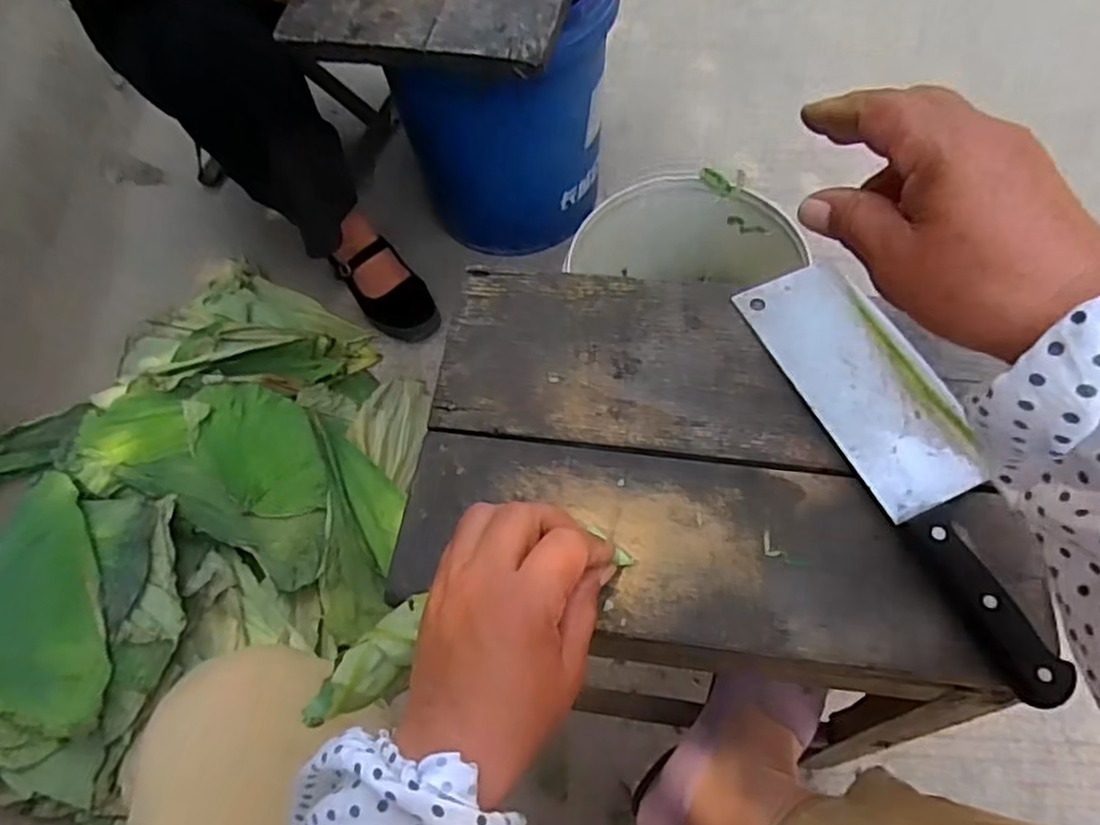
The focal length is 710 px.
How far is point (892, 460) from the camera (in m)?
0.404
